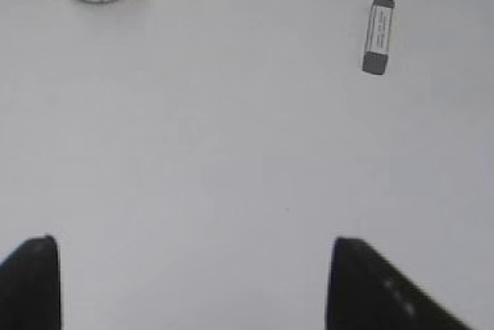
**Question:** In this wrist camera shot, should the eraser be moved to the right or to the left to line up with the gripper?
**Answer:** left

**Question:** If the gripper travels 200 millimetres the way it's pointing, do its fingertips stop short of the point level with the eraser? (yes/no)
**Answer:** yes

